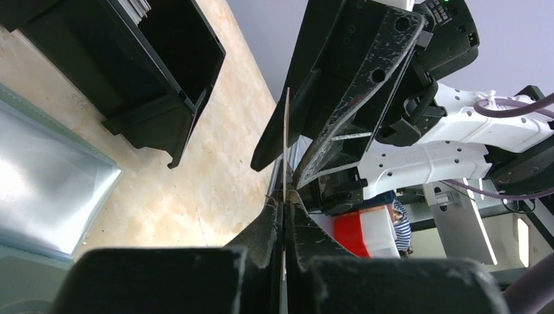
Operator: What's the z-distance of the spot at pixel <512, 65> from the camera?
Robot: 623 mm.
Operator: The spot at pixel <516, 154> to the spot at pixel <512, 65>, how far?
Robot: 331 mm.
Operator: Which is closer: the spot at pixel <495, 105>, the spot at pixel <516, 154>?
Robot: The spot at pixel <495, 105>.
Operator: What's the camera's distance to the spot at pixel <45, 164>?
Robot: 172 mm.
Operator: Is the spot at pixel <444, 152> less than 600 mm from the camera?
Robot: Yes.
